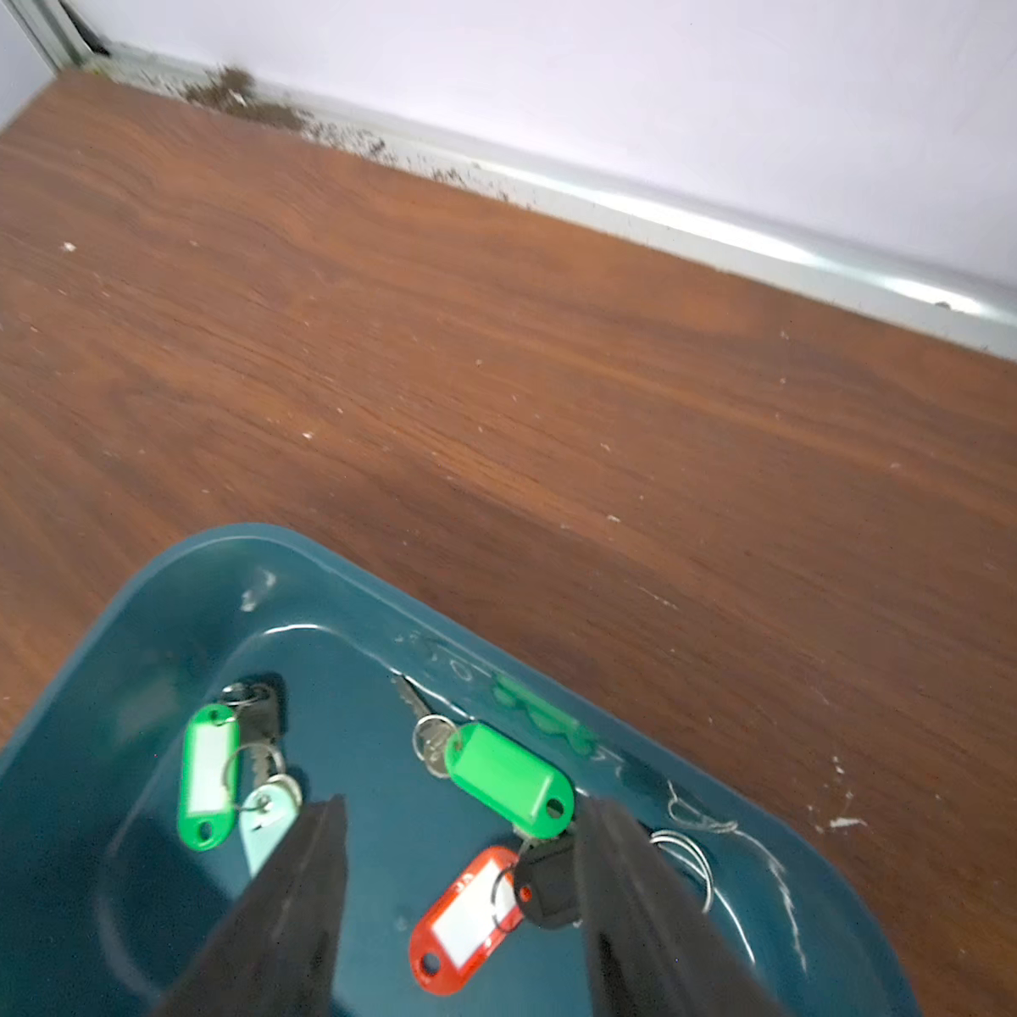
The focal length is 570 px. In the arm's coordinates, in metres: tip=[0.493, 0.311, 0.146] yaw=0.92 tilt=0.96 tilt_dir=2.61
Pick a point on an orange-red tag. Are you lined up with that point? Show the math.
Orange-red tag: pixel (464, 926)
Spot straight below the gripper: (491, 835)
Offset right in the picture ≈ -0.010 m
Offset up in the picture ≈ -0.026 m
Picture right, in the arm's axes = (cos(yaw), sin(yaw)) = (cos(0.92), sin(0.92)) = (0.606, 0.796)
Picture up, in the arm's axes = (-sin(yaw), cos(yaw)) = (-0.796, 0.606)
Move = offset right * picture right + offset up * picture up = -0.010 * (0.606, 0.796) + (-0.026) * (-0.796, 0.606) = (0.015, -0.024) m
Target = tip + move = (0.493, 0.311) + (0.015, -0.024) = (0.508, 0.287) m
Distance to move = sqrt(0.015^2 + (-0.024)^2) = 0.028 m
Lined up (within 0.02 m)? 0.028 >= 0.02, so no
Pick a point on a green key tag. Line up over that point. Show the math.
Green key tag: pixel (497, 771)
Spot straight below the gripper: (491, 835)
Offset right in the picture ≈ 0.003 m
Offset up in the picture ≈ 0.019 m
Picture right, in the arm's axes = (cos(yaw), sin(yaw)) = (cos(0.92), sin(0.92)) = (0.606, 0.796)
Picture up, in the arm's axes = (-sin(yaw), cos(yaw)) = (-0.796, 0.606)
Move = offset right * picture right + offset up * picture up = 0.003 * (0.606, 0.796) + 0.019 * (-0.796, 0.606) = (-0.013, 0.014) m
Target = tip + move = (0.493, 0.311) + (-0.013, 0.014) = (0.480, 0.325) m
Distance to move = sqrt((-0.013)^2 + 0.014^2) = 0.019 m
Already lined up (within 0.02 m)? 0.019 < 0.02, so yes
